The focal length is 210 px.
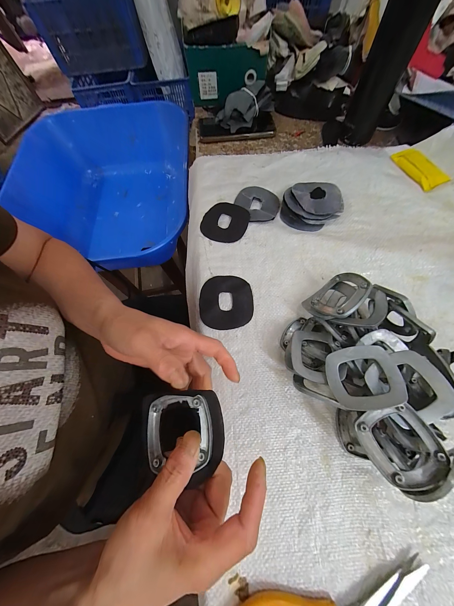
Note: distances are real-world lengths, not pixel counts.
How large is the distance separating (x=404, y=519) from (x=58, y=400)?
1.156 ft

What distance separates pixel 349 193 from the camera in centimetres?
38.1

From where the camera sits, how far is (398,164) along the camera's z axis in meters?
0.40

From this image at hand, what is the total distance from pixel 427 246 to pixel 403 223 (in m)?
0.06

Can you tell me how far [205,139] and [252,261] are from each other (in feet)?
1.02

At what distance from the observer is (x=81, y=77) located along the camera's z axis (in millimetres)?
1407

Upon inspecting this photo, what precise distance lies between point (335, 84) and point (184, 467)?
77.3 centimetres

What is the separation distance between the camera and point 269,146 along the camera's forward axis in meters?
0.44

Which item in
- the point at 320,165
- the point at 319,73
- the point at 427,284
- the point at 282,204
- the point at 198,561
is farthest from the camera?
the point at 319,73

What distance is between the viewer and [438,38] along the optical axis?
1.407ft

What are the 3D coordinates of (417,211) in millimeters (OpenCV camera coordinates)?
(327, -156, 355)

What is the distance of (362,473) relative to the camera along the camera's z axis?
0.22m

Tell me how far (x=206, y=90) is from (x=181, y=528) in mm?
708

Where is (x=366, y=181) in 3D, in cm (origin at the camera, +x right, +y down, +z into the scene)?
(25.8, -22.6, 38.4)

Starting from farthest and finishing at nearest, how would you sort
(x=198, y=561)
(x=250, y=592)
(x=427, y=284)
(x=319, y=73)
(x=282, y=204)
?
(x=319, y=73) > (x=282, y=204) > (x=427, y=284) > (x=250, y=592) > (x=198, y=561)

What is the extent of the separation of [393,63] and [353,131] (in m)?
0.09

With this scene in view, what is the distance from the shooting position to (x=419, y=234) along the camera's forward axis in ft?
1.09

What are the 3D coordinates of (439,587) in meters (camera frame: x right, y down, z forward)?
(0.188, 0.251, 0.183)

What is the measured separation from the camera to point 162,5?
3.561 feet

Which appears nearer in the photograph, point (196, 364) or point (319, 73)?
point (196, 364)

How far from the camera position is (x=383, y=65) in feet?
1.14

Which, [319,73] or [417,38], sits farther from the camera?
[319,73]

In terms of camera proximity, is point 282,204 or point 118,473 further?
point 282,204
